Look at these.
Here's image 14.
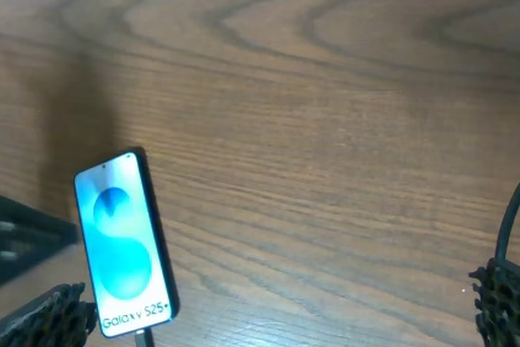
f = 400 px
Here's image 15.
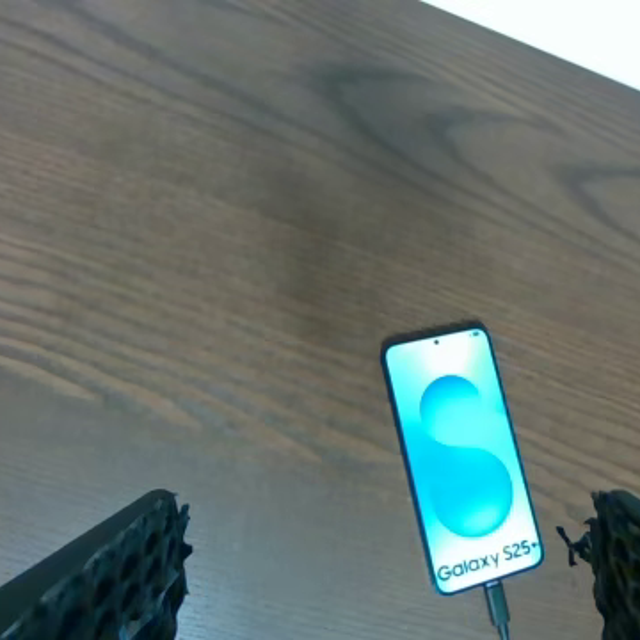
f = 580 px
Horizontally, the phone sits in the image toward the right.
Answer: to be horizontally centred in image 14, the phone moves right.
